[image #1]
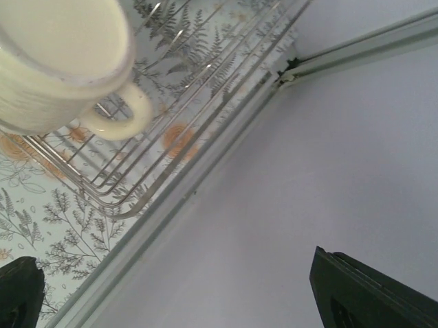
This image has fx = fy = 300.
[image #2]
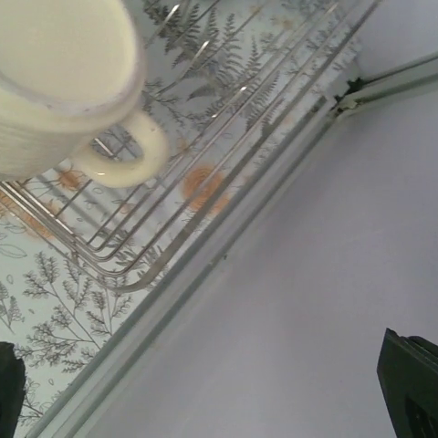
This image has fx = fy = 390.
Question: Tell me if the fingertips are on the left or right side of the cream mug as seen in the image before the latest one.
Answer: Right.

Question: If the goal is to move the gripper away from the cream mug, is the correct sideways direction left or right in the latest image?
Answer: Right.

